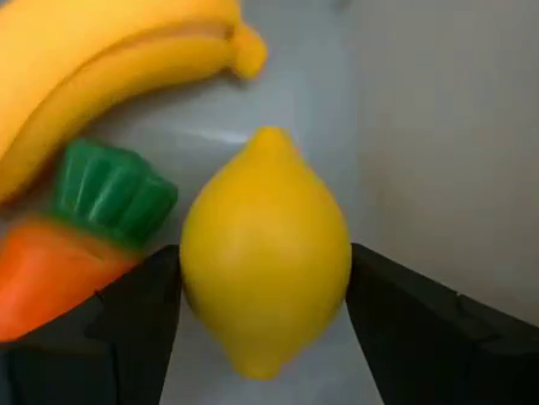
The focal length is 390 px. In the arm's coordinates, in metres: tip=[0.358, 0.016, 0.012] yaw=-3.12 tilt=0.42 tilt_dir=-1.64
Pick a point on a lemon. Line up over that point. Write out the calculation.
Lemon: at (266, 264)
Going straight down, the gripper lands at: (261, 260)
Gap right in the image ≈ -0.003 m
Gap up in the image ≈ 0.002 m
Image right, in the arm's axes = (cos(yaw), sin(yaw)) = (cos(-3.12), sin(-3.12)) = (-1.000, -0.022)
Image up, in the arm's axes = (-sin(yaw), cos(yaw)) = (0.022, -1.000)
Move = gap right * image right + gap up * image up = -0.003 * (-1.000, -0.022) + 0.002 * (0.022, -1.000) = (0.003, -0.002) m
Target = tip + move = (0.358, 0.016) + (0.003, -0.002) = (0.361, 0.014) m
Length of the move = sqrt(0.003^2 + (-0.002)^2) = 0.004 m
Lined up before moving (within 0.02 m)? 0.004 < 0.02, so yes
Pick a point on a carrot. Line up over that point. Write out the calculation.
Carrot: at (40, 275)
Going straight down, the gripper lands at: (261, 260)
Gap right in the image ≈ -0.053 m
Gap up in the image ≈ -0.002 m
Image right, in the arm's axes = (cos(yaw), sin(yaw)) = (cos(-3.12), sin(-3.12)) = (-1.000, -0.022)
Image up, in the arm's axes = (-sin(yaw), cos(yaw)) = (0.022, -1.000)
Move = gap right * image right + gap up * image up = -0.053 * (-1.000, -0.022) + (-0.002) * (0.022, -1.000) = (0.053, 0.003) m
Target = tip + move = (0.358, 0.016) + (0.053, 0.003) = (0.411, 0.019) m
Length of the move = sqrt(0.053^2 + 0.003^2) = 0.053 m
Lined up before moving (within 0.02 m)? 0.053 >= 0.02, so no
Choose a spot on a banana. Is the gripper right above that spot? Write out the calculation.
Banana: at (63, 62)
Going straight down, the gripper lands at: (261, 260)
Gap right in the image ≈ -0.048 m
Gap up in the image ≈ 0.047 m
Image right, in the arm's axes = (cos(yaw), sin(yaw)) = (cos(-3.12), sin(-3.12)) = (-1.000, -0.022)
Image up, in the arm's axes = (-sin(yaw), cos(yaw)) = (0.022, -1.000)
Move = gap right * image right + gap up * image up = -0.048 * (-1.000, -0.022) + 0.047 * (0.022, -1.000) = (0.049, -0.046) m
Target = tip + move = (0.358, 0.016) + (0.049, -0.046) = (0.407, -0.030) m
Length of the move = sqrt(0.049^2 + (-0.046)^2) = 0.067 m
Lined up (within 0.02 m)? 0.067 >= 0.02, so no
